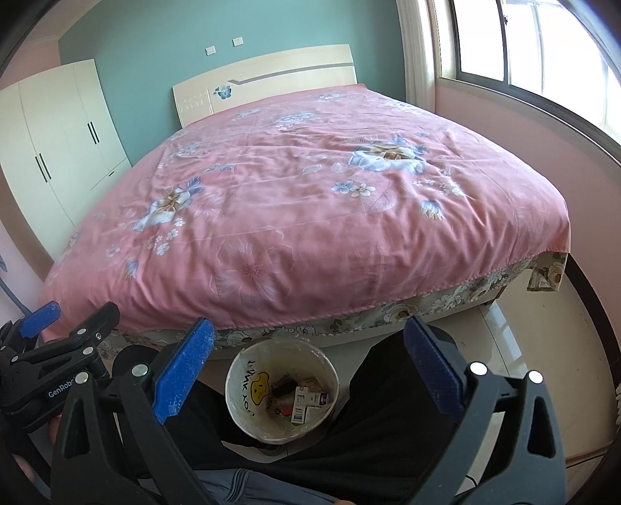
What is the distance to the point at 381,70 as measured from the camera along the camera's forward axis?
1.776 meters

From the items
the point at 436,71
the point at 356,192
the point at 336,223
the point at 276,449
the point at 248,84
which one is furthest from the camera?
the point at 248,84

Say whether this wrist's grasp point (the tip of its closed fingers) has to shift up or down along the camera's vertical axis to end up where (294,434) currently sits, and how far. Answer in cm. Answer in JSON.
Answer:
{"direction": "down", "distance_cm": 31.0}

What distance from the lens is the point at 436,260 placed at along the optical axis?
378 mm

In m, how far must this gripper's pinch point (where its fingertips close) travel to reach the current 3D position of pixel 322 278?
0.257

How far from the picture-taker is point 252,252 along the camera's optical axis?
389 millimetres

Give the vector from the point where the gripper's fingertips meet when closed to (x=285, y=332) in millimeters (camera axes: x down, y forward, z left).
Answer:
(139, 388, 51)

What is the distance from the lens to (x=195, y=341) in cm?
9.2

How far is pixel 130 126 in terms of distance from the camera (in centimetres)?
184.3

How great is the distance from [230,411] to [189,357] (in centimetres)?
44.8

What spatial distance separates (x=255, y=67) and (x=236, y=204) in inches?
80.86

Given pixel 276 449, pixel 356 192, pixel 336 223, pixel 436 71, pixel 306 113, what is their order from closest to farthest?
pixel 336 223 < pixel 356 192 < pixel 276 449 < pixel 306 113 < pixel 436 71

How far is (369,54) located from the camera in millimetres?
1663

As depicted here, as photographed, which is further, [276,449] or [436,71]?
[436,71]

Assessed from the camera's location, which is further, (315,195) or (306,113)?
(306,113)

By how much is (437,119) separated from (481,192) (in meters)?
0.599

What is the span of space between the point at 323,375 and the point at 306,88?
91.02 inches

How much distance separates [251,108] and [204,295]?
5.936 feet

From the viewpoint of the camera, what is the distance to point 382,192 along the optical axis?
1.411 feet

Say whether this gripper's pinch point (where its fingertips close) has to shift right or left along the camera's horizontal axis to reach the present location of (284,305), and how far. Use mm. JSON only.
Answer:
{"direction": "left", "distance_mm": 42}

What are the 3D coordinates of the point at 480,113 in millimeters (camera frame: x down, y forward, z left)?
(-980, 1104, -1202)

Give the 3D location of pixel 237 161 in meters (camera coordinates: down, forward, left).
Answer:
(-0.295, 0.692, 0.222)

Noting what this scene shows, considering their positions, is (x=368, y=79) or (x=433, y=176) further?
(x=368, y=79)

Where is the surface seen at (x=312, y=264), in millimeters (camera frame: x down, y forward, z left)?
(16, 380, -7)

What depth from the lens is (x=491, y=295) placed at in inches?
26.48

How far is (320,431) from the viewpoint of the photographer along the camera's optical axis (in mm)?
579

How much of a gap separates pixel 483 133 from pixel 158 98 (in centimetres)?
296.2
